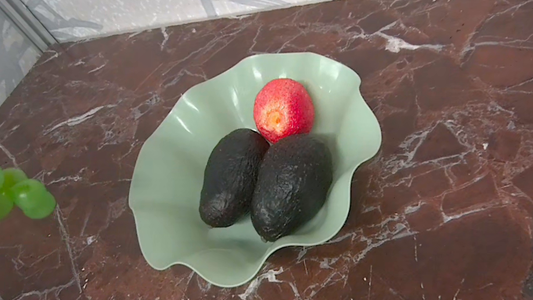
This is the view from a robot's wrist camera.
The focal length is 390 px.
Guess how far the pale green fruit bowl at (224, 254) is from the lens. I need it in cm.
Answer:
around 32.3cm
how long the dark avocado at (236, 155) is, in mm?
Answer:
around 88mm
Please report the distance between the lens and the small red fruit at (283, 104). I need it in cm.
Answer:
around 34.8cm
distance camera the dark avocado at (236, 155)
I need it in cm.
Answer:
around 34.8cm
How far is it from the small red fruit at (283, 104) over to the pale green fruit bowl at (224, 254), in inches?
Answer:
around 5.1in
